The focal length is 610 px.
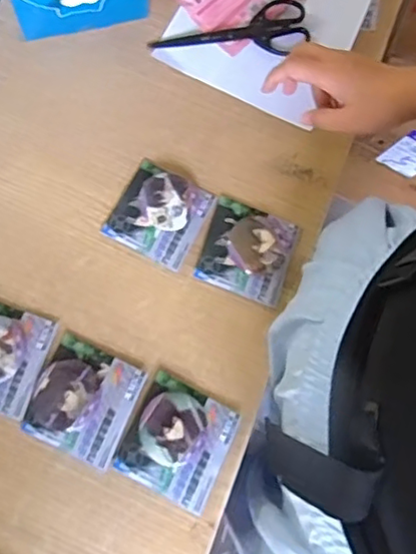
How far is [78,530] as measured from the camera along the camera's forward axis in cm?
55.5

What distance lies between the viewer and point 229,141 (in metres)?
0.613

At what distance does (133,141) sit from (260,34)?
183 mm

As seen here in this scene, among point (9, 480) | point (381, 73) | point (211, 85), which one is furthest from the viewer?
point (211, 85)

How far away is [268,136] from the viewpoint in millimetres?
616

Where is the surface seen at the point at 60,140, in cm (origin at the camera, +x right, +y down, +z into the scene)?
(-15.0, -13.9, 60.0)

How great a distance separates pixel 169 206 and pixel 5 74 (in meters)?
0.228

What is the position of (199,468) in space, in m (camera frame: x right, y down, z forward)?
(-0.008, 0.151, 0.560)

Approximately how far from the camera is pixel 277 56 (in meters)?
0.624

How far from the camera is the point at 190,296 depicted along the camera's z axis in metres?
0.586

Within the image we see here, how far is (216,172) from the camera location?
1.991 ft

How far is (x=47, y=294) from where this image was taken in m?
0.579

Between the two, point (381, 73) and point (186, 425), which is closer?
point (381, 73)

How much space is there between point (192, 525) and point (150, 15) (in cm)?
48.5

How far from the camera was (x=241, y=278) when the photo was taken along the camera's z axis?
23.05 inches

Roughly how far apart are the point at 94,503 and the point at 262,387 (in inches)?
6.62

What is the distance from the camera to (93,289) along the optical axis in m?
0.583

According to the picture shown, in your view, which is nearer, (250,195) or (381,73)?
(381,73)

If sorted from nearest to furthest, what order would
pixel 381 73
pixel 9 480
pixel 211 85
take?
pixel 381 73 → pixel 9 480 → pixel 211 85

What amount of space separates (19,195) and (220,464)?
30.2 cm

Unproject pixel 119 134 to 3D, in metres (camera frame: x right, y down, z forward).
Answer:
(-0.090, -0.146, 0.604)

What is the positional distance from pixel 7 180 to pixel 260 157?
25.4cm
